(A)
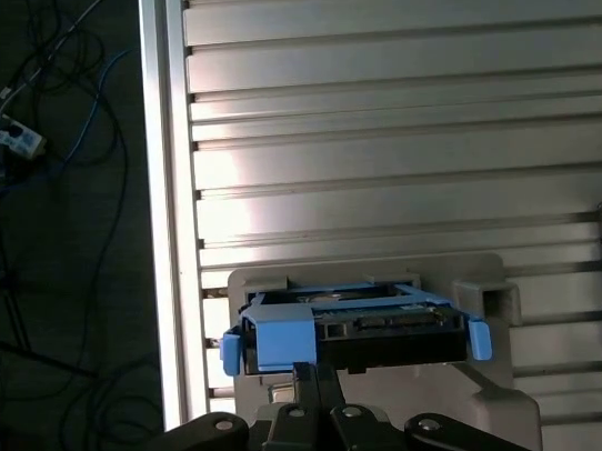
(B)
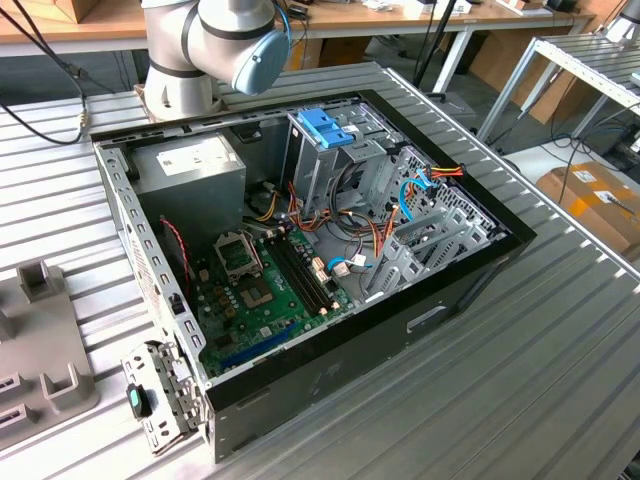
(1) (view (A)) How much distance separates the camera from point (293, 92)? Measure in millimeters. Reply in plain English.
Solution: It's roughly 357 mm from the lens.
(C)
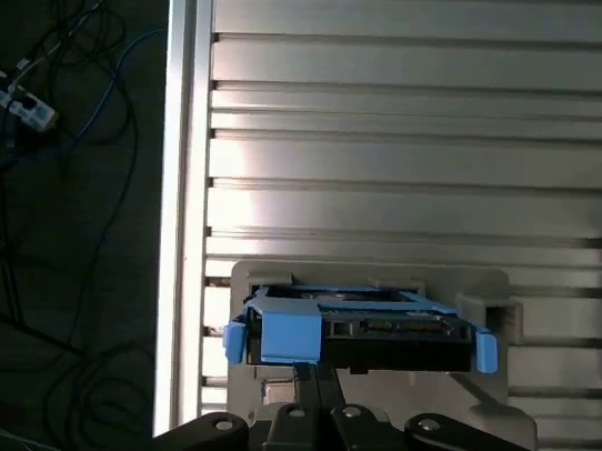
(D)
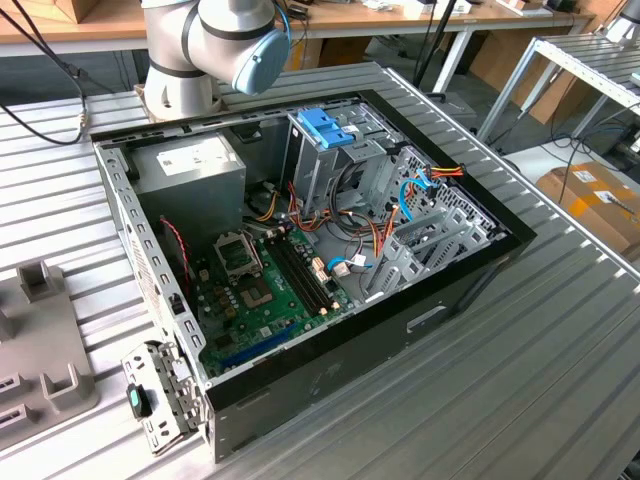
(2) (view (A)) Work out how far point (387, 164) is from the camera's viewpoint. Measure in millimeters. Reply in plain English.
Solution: 357 mm or so.
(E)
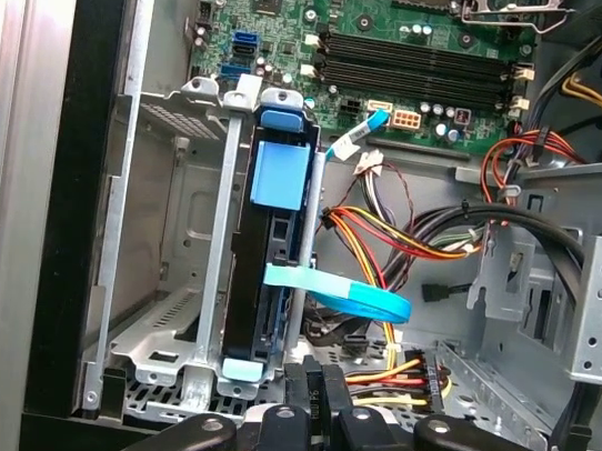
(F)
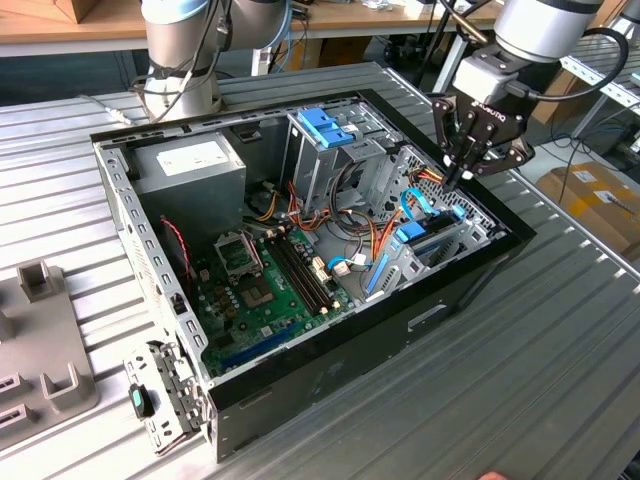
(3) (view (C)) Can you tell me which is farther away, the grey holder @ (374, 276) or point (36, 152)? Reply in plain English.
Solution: Point (36, 152) lies farther out.
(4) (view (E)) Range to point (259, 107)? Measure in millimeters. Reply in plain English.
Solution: Approximately 181 mm.
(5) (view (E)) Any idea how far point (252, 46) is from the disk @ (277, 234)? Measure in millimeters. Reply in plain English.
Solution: My estimate is 182 mm.
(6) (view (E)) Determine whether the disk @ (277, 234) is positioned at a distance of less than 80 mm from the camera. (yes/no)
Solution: no
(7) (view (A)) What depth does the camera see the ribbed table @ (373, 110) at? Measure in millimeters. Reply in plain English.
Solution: 358 mm from the camera.
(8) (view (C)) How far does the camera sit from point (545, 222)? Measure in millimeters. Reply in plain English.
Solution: About 358 mm.
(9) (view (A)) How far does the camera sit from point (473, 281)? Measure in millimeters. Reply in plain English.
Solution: Looks like 338 mm.
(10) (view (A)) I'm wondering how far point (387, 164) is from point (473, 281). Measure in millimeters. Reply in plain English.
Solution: That's roughly 112 mm.
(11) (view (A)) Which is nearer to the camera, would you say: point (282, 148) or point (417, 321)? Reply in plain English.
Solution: It's point (417, 321).
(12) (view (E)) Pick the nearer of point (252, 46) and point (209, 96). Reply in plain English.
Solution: Point (209, 96) is nearer the lens.
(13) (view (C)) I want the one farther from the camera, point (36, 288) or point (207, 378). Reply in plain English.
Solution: Point (36, 288), by depth.
